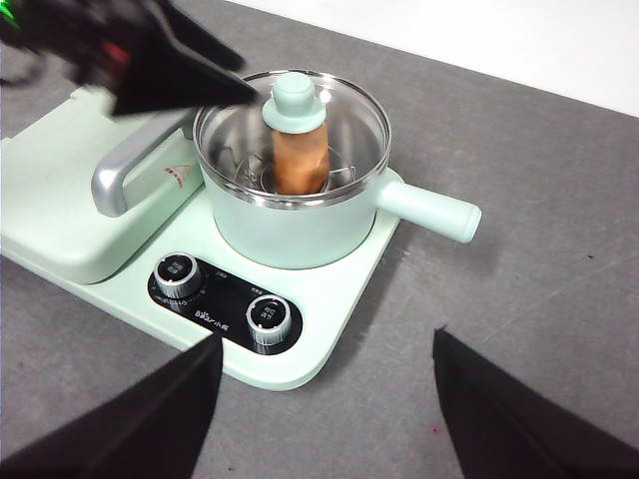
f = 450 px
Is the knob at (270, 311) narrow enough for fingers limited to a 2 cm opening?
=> no
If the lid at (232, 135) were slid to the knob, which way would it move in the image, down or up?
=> down
